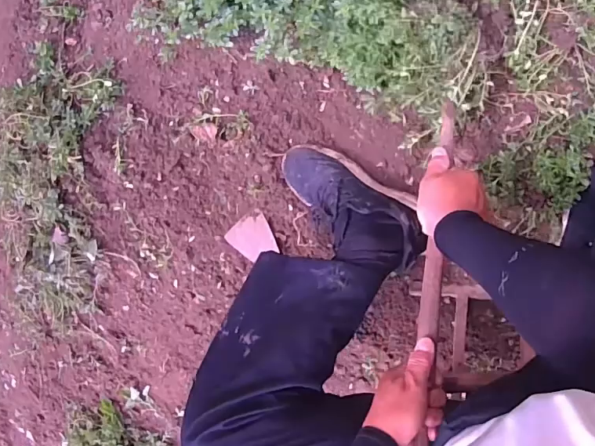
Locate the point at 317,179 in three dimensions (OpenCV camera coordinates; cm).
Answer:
(2.8, -6.4, 71.2)

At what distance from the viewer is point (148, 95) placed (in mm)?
829

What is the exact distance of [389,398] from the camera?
44.7cm

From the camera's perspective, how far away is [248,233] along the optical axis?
0.847m

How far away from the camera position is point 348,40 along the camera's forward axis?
0.619 metres

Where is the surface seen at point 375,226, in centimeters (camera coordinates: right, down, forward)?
(10.8, 0.4, 66.4)

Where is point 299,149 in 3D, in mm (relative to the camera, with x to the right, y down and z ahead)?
(1, -113, 739)

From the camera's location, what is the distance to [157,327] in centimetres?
103.0

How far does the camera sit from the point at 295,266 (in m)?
0.663

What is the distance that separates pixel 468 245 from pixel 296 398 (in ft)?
0.831

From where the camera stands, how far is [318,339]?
0.568 metres

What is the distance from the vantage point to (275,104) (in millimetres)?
763

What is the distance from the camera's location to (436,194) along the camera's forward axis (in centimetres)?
50.4
